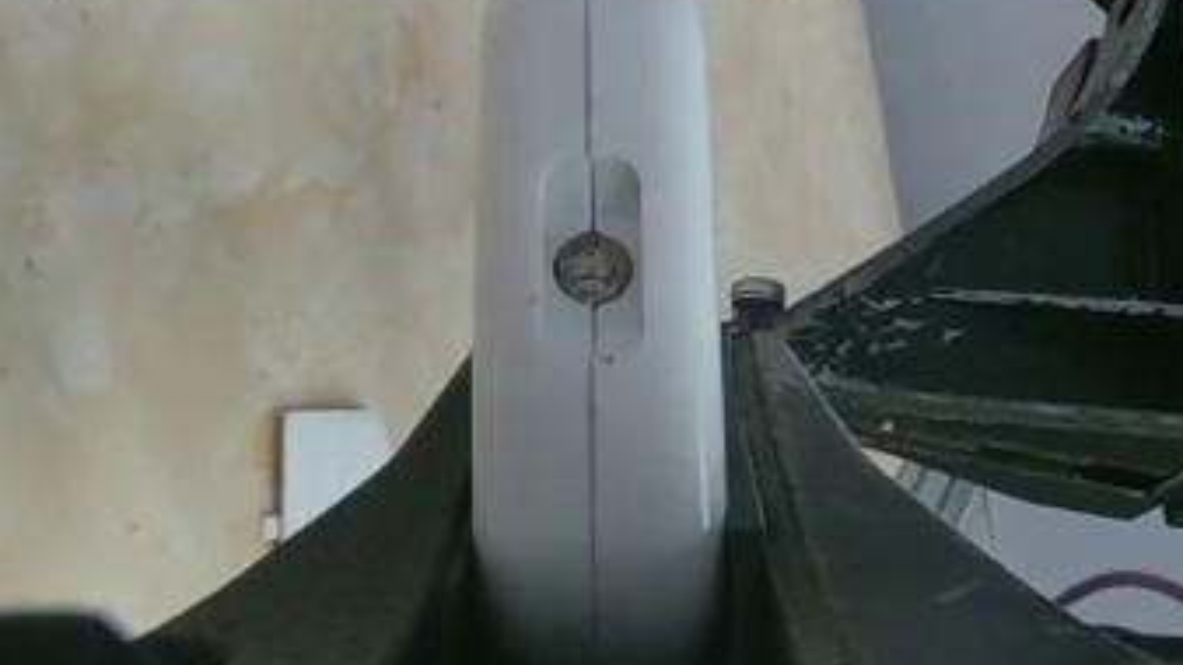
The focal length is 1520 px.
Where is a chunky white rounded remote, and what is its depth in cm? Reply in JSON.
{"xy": [593, 180], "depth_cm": 10.5}
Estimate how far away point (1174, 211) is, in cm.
27.9
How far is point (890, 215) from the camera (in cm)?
79.4
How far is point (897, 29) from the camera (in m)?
0.83
